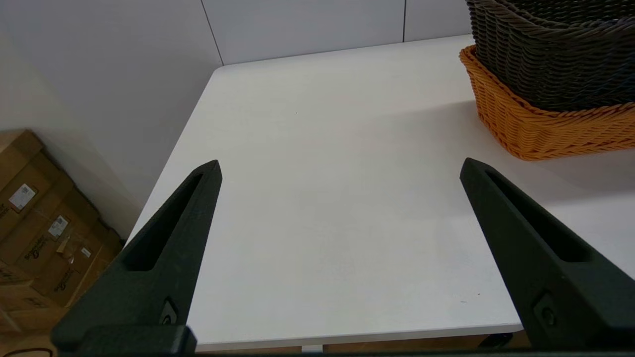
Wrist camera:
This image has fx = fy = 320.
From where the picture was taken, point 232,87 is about 61.4 cm away.
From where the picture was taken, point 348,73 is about 60.7 cm away.
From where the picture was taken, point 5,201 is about 78.1 cm away.
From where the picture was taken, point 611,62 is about 29.8 cm away.
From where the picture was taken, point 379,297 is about 29.5 cm away.
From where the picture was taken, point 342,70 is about 61.9 cm away.
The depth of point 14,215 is 80.2 cm.
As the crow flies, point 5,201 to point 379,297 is 96.5 cm.
